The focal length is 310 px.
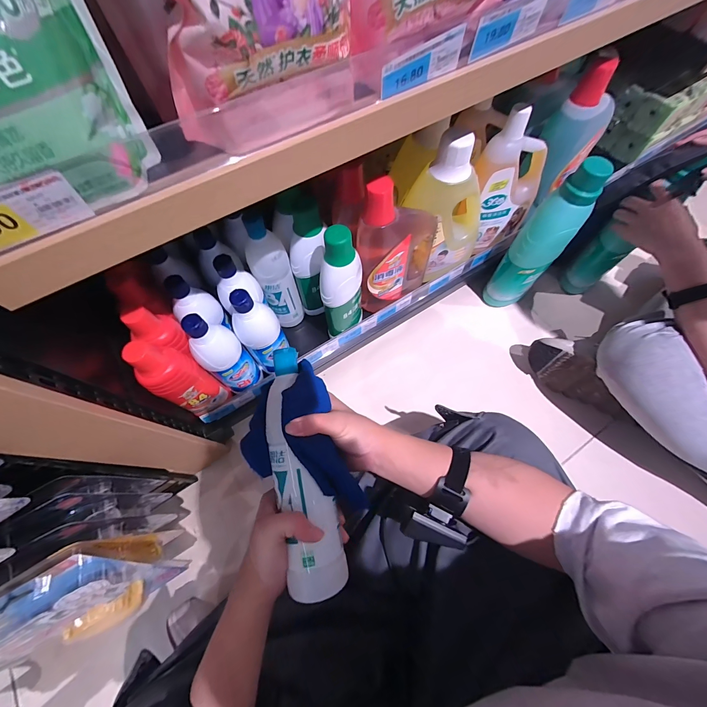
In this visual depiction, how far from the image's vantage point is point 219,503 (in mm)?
604

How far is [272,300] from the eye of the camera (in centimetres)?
56.7

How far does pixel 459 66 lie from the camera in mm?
326

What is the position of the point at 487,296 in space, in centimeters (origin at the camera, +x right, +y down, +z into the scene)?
(32.5, -14.0, 75.8)

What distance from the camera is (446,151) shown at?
1.495 ft

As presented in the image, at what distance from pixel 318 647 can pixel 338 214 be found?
0.596m

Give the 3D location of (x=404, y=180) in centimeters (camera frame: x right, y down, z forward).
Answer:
(9.6, -32.5, 58.6)

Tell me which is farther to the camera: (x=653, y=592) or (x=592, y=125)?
(x=592, y=125)

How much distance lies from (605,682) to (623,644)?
3.4 centimetres

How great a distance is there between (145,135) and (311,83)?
142mm

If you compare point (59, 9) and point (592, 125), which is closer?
point (59, 9)

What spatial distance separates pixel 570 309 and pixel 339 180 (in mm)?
658

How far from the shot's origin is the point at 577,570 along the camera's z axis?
0.952ft

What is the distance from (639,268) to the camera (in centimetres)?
80.1

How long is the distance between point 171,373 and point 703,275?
81.4 cm

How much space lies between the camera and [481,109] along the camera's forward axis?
0.554 m

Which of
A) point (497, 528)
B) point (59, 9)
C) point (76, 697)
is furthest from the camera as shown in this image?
point (76, 697)

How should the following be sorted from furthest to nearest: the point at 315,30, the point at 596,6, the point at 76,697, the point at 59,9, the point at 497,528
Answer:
the point at 76,697 → the point at 596,6 → the point at 497,528 → the point at 315,30 → the point at 59,9

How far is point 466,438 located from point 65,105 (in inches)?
18.90

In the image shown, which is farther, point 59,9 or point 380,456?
point 380,456

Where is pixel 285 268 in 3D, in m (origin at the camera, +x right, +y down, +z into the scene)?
(-0.114, -0.141, 0.520)

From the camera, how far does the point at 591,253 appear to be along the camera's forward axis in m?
0.689

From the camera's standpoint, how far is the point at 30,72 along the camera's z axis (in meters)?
0.183
